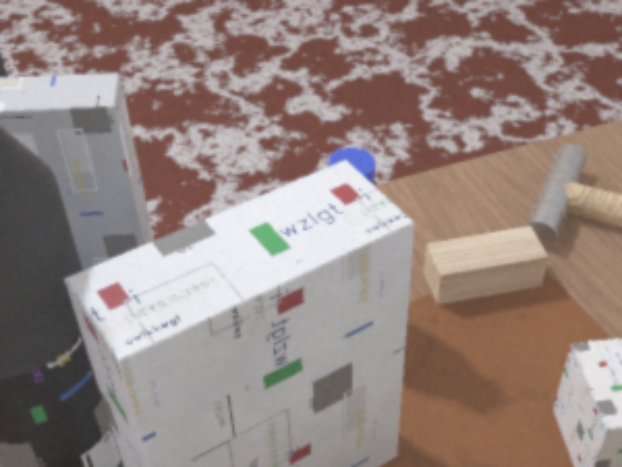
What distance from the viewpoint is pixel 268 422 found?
49.1 centimetres

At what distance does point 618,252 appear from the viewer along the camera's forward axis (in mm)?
740

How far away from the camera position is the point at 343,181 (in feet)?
1.594

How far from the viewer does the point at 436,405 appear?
63.0cm

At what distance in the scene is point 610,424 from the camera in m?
0.529

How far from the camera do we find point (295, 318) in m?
0.452

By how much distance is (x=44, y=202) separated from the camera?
431 millimetres

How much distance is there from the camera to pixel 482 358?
661mm
